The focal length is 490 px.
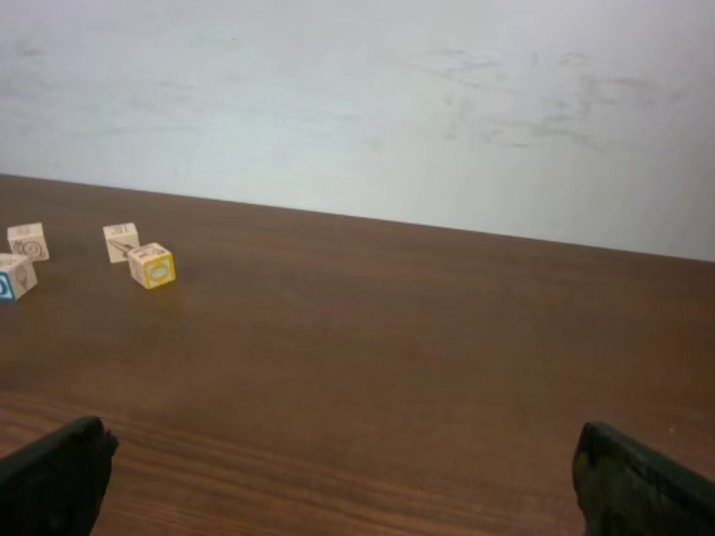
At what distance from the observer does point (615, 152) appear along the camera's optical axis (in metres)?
0.551

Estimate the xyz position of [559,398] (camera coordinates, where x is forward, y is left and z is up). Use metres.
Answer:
(0.363, -0.150, -0.097)

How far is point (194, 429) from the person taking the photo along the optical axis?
310 mm

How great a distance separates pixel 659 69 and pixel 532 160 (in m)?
0.148

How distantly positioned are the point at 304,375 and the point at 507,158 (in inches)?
14.44

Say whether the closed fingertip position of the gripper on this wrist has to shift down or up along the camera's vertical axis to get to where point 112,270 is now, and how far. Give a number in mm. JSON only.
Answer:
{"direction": "up", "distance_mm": 32}

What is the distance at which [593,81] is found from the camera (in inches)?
20.44

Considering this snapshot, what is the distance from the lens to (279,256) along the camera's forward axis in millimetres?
524

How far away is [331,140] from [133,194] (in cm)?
28.9

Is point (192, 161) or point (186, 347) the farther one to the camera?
point (192, 161)

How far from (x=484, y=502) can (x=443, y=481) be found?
0.026m

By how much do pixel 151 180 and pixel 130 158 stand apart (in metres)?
0.039

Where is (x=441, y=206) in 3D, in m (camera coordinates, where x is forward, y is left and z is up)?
(0.613, -0.105, 0.078)

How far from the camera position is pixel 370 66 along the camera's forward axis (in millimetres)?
545

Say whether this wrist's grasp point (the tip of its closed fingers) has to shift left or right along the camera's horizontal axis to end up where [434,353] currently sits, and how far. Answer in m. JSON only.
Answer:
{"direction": "right", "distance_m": 0.066}

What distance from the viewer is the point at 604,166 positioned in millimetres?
560

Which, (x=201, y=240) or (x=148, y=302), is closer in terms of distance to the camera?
(x=148, y=302)

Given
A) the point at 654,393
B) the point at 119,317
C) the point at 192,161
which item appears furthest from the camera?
the point at 192,161

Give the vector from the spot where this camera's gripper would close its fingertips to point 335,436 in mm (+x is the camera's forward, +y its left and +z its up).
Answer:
(220, 11, -76)

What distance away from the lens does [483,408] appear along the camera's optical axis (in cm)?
34.8

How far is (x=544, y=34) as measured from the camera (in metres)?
0.505

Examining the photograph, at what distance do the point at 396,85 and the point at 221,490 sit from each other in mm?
453

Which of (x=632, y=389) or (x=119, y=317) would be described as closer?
(x=632, y=389)

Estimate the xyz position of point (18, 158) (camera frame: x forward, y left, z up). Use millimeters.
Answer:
(672, 488, 158)

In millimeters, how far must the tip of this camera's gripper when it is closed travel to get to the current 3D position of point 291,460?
220

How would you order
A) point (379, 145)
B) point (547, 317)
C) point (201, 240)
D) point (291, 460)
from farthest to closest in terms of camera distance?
1. point (379, 145)
2. point (201, 240)
3. point (547, 317)
4. point (291, 460)

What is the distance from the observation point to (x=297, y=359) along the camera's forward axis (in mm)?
379
